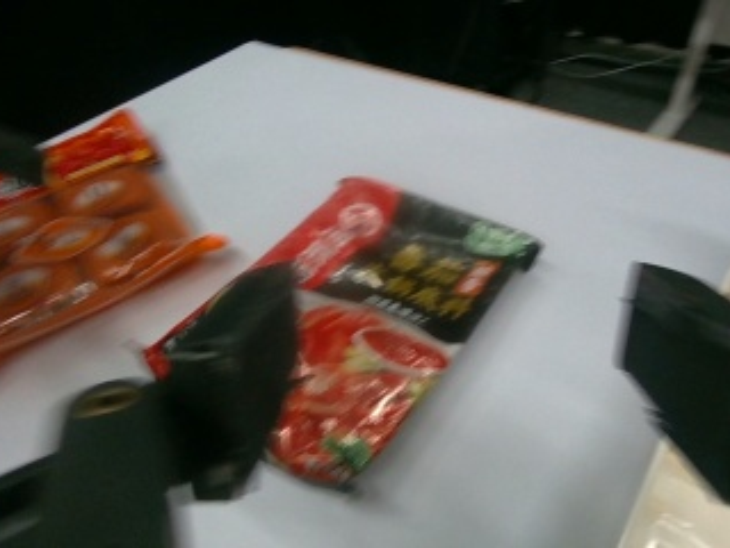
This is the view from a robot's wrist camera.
Estimate the extra distance from the camera to the point at (667, 215) compared with the point at (477, 327). [centimetres] A rough figure will do. roughly 5 cm
Estimate the extra distance from the camera to the point at (69, 55) compared with the point at (473, 416). [centimetres] A rough figure will do. roughly 82 cm
Estimate the extra distance from the camera to the point at (183, 55) compared with the point at (532, 393). [centimetres] A rough figure will do. roughly 104 cm
How far into the scene is the point at (564, 124), counting from the camera in centimetres? A rough figure will do. roughly 44 cm
